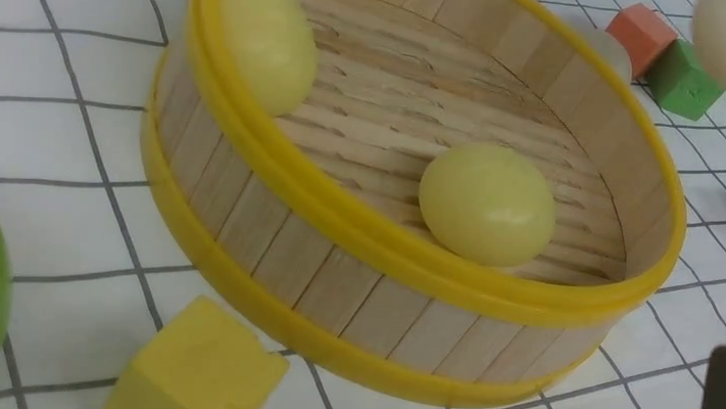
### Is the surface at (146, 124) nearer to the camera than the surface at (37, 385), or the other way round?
surface at (37, 385)

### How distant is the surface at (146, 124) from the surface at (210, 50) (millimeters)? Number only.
60

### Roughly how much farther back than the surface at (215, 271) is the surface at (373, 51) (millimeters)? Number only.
100

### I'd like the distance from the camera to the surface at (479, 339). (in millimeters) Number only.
310

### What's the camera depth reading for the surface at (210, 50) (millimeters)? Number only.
307

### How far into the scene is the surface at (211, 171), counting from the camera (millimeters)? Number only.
311

